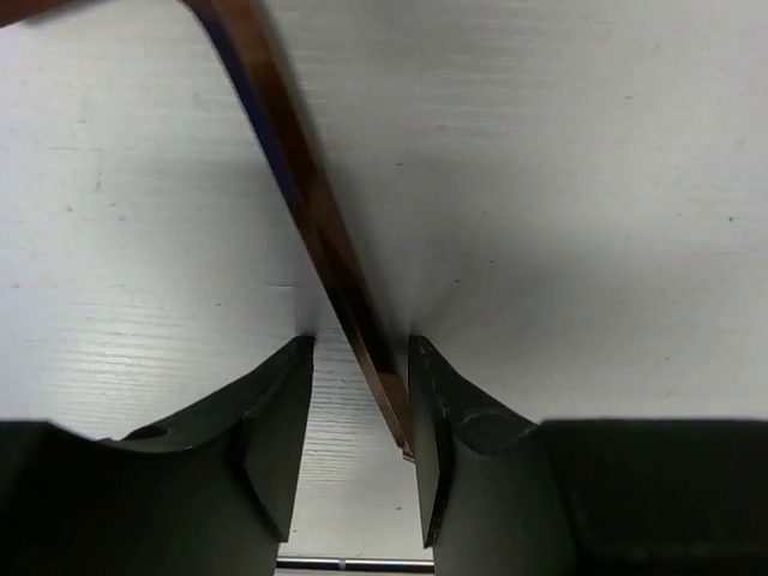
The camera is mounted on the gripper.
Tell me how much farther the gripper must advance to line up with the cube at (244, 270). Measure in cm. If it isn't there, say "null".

null

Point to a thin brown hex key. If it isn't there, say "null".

(316, 216)

